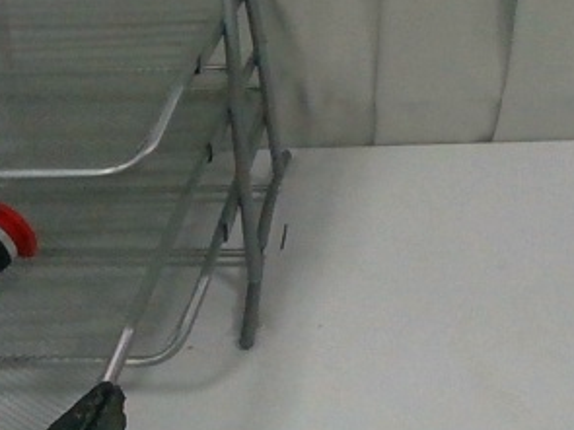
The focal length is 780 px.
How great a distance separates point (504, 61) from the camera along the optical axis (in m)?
0.69

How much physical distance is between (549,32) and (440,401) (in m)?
0.37

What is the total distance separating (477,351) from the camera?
0.50 meters

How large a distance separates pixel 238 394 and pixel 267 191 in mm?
225

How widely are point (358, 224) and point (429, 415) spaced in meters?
0.22

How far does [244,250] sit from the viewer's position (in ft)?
1.80

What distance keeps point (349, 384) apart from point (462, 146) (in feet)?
1.11

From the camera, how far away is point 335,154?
748 mm

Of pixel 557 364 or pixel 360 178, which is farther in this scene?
pixel 360 178

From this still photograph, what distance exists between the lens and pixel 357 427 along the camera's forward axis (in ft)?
1.48

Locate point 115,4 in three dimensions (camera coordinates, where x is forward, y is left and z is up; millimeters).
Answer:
(683, 147, 182)

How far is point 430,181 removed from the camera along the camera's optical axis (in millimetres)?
690

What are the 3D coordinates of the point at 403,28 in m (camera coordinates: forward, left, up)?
(0.677, -0.103, 0.165)

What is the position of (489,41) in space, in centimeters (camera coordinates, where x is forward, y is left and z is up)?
(68.1, -18.2, 15.5)

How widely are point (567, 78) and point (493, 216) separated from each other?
16.6 cm

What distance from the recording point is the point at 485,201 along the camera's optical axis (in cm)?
65.3

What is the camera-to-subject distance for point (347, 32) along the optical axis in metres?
0.69

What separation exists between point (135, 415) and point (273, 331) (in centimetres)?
10.7

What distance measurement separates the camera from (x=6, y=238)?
0.54 metres
